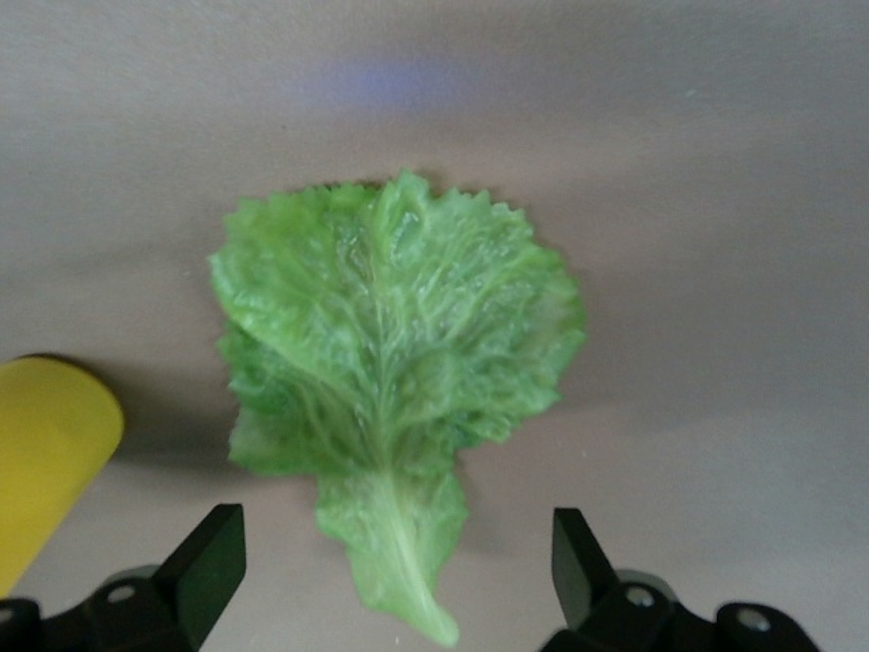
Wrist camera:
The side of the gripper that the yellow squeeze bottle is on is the left.
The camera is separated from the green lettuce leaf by 16.1 cm.
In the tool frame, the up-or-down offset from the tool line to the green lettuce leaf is 6.1 cm up.
